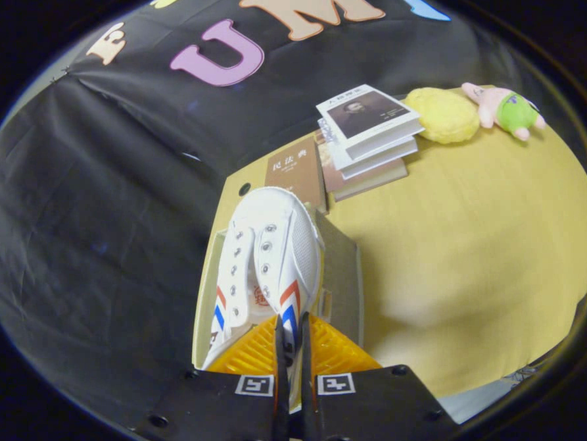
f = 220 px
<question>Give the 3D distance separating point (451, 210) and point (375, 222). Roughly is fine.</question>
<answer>15 cm</answer>
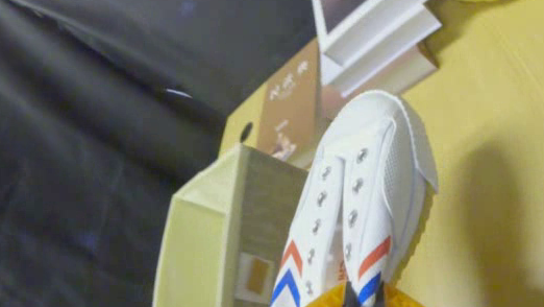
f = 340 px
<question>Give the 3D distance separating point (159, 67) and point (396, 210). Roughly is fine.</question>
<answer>108 cm</answer>
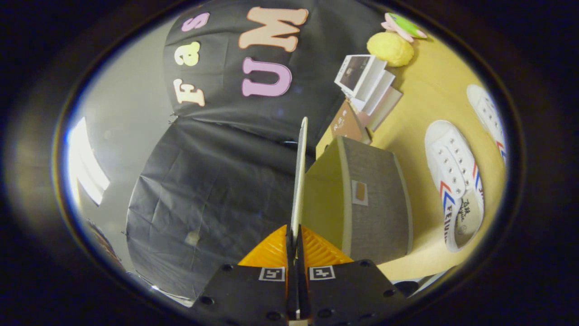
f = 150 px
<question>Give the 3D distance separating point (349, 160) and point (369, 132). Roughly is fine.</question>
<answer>27 cm</answer>
